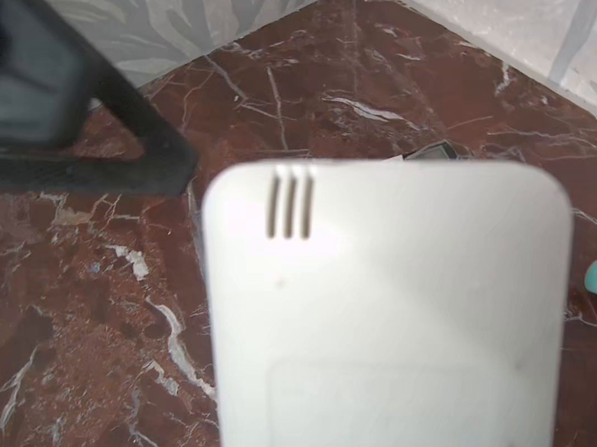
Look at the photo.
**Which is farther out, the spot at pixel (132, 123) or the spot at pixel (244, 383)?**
the spot at pixel (132, 123)

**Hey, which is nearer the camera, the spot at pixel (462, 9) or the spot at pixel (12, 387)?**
the spot at pixel (12, 387)

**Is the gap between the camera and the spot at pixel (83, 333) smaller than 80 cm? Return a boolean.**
true

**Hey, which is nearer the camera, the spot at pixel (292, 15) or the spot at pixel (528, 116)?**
the spot at pixel (528, 116)

